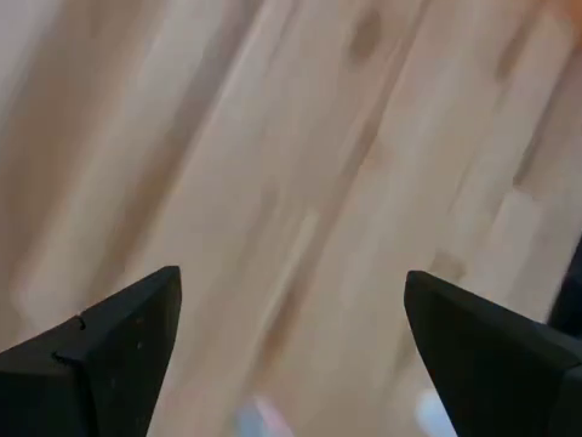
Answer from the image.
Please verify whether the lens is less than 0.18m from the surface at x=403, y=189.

No

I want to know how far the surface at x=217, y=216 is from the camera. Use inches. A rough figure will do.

The surface at x=217, y=216 sits about 9in away.

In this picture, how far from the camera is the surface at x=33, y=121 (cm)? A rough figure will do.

Depth: 18cm.

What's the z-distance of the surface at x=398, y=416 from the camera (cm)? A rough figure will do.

That's 28cm.

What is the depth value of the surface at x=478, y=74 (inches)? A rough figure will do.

It's 11in away.

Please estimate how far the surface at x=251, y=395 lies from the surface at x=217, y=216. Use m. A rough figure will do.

Roughly 0.11m.

